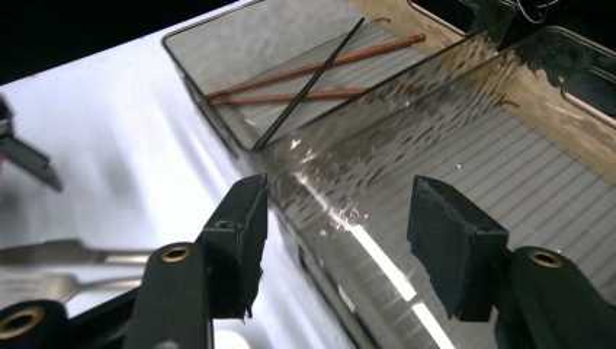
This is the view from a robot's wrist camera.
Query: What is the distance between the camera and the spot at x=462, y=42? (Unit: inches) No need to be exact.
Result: 9
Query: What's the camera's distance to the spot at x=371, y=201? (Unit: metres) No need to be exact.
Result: 0.25
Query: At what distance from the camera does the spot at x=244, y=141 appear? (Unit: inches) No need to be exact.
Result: 11
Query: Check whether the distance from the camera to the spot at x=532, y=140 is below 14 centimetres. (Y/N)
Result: N
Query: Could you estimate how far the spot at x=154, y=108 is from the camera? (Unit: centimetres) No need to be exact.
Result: 32
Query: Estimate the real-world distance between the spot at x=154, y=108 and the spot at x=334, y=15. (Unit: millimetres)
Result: 216
